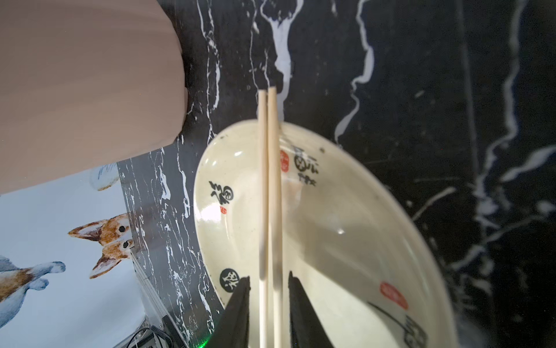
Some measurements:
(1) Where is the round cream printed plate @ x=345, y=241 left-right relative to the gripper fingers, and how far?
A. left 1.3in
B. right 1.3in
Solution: B. right 1.3in
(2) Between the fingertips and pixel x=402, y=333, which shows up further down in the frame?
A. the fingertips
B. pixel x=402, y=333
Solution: B. pixel x=402, y=333
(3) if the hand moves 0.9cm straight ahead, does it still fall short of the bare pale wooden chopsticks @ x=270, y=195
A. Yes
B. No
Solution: A. Yes
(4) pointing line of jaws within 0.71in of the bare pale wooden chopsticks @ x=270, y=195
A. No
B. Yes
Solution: A. No
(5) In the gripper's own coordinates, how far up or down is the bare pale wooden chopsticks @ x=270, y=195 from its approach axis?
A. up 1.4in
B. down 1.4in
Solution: A. up 1.4in
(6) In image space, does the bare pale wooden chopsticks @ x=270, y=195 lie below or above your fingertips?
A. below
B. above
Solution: B. above
